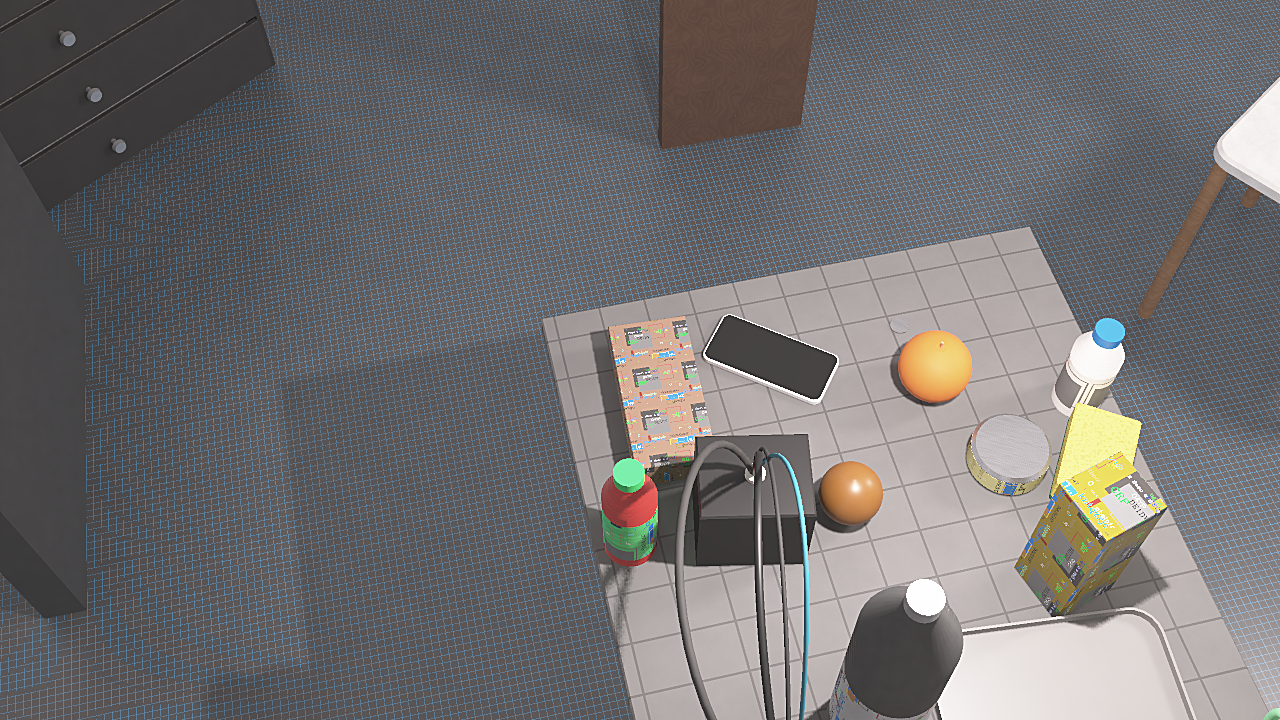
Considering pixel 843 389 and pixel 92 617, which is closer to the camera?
pixel 843 389

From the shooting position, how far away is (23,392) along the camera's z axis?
2.170 metres

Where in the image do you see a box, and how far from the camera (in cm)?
(659, 395), 146.8 cm

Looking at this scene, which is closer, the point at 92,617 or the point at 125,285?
the point at 92,617

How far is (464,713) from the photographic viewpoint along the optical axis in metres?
2.180

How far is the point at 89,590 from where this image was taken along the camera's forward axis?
229.9 cm

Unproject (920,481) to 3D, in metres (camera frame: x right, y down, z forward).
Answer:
(0.301, 0.130, 1.454)

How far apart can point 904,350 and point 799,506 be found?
1.622ft

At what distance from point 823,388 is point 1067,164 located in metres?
1.532

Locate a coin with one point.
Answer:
(899,325)

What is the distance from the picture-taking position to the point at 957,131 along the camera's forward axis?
2.861m

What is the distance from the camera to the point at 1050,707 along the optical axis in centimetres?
131.5

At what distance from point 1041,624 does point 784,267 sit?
4.546ft

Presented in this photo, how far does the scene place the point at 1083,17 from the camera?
304.7 cm

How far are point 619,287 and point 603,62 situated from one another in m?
0.612

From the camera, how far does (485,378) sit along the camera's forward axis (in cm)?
252.8

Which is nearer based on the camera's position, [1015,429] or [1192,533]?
[1015,429]

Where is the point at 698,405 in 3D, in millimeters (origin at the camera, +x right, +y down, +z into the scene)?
(63, 49, 1461)

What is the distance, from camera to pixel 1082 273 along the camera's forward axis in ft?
8.714
